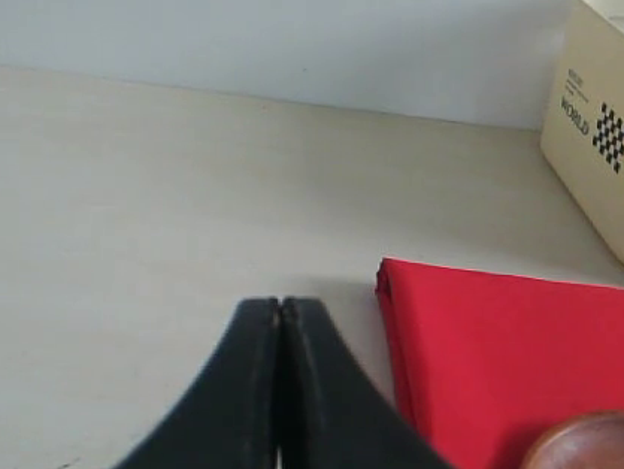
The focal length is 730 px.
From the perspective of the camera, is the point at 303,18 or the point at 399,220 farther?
the point at 303,18

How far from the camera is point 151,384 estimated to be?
351 millimetres

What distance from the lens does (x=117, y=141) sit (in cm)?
54.7

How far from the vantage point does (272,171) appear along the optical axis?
0.537 meters

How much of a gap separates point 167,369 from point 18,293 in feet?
0.320

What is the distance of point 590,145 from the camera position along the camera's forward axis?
0.534 metres

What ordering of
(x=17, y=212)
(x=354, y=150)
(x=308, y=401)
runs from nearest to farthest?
(x=308, y=401)
(x=17, y=212)
(x=354, y=150)

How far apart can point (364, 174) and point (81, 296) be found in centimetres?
23.9

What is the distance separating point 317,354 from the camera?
0.098 meters

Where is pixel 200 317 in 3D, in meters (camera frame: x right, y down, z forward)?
(-0.059, 0.044, 0.394)

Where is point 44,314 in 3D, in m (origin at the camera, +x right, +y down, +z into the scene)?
(-0.138, 0.041, 0.380)

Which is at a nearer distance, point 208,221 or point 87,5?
point 208,221

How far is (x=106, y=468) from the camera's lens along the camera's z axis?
310 millimetres

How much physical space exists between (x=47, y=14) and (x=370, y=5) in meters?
0.277

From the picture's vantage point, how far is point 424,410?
336mm

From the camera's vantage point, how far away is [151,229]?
456 millimetres

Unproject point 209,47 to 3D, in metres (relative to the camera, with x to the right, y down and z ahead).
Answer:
(-0.089, -0.162, 0.623)

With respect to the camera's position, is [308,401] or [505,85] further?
[505,85]

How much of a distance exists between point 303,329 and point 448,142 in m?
0.533

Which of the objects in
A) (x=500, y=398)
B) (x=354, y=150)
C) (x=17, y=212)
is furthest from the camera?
(x=354, y=150)

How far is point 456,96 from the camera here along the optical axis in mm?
645

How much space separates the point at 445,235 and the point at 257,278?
139mm

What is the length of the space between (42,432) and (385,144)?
0.365 meters
